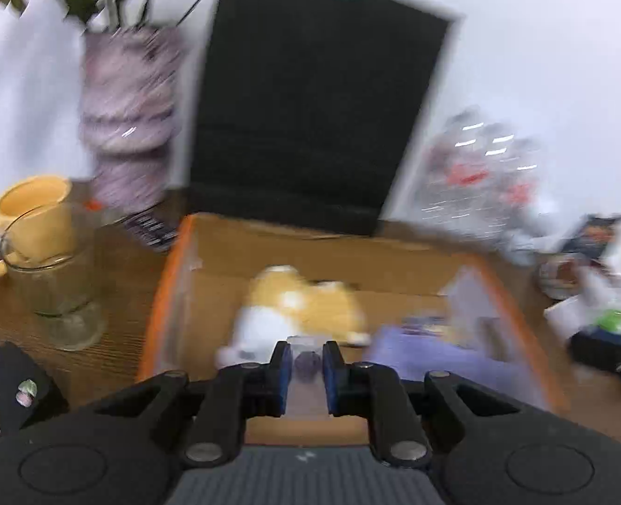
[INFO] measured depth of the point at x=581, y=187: 0.562 meters
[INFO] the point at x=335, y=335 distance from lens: 0.300 meters
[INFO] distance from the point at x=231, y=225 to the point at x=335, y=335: 0.148 meters
